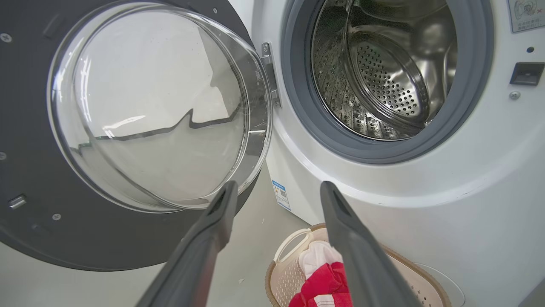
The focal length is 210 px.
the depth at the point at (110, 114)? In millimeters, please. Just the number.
265
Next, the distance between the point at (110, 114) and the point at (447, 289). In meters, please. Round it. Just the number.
0.64
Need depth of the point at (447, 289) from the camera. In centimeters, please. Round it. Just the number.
39
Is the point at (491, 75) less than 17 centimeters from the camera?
nope
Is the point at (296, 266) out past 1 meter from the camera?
nope
